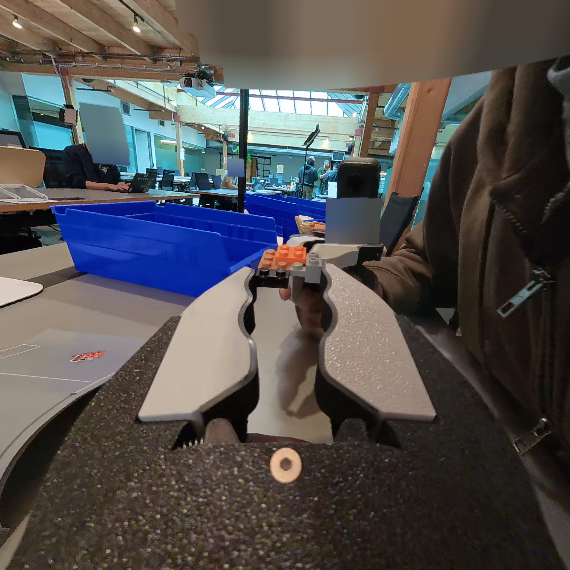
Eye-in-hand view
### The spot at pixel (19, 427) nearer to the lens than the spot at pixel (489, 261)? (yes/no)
yes

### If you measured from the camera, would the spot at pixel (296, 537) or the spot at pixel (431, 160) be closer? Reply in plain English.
I'd say the spot at pixel (296, 537).

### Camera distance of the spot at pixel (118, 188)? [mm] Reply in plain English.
Its depth is about 2469 millimeters.

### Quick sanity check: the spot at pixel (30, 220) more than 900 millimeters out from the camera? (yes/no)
yes

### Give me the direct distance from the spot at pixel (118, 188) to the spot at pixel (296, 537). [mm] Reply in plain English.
My estimate is 3035 millimeters.

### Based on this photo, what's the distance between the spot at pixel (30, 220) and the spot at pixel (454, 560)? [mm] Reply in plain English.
~2312 millimeters

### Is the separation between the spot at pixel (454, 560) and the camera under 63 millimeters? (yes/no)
yes

